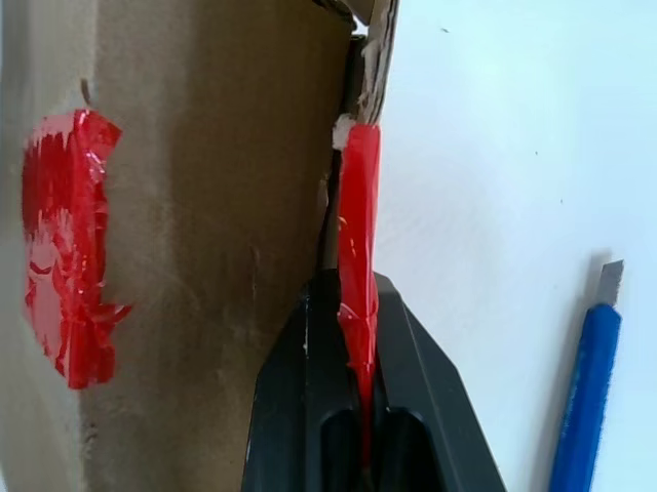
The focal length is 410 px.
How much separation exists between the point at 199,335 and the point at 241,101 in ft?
0.18

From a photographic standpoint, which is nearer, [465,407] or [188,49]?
[465,407]

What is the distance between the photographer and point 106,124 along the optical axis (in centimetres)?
7.2

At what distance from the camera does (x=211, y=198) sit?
9.1 cm

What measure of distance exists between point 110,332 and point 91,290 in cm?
1.0

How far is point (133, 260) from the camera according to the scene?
0.262 feet

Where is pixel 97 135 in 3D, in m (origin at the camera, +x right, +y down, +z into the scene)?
(-0.039, -0.019, 0.070)

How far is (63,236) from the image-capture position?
7.0 cm

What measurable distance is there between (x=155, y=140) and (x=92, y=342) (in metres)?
0.04

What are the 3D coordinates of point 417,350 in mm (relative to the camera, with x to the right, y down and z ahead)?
(15, 17, 64)

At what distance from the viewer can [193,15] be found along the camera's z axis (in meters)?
0.09

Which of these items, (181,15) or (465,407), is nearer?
(465,407)

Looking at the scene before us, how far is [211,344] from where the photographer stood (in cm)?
9.0

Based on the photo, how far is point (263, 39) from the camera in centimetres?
9.7

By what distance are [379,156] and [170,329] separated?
0.185 ft

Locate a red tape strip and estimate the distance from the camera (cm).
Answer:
(359, 267), 6.2 cm

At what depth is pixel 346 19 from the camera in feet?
0.33
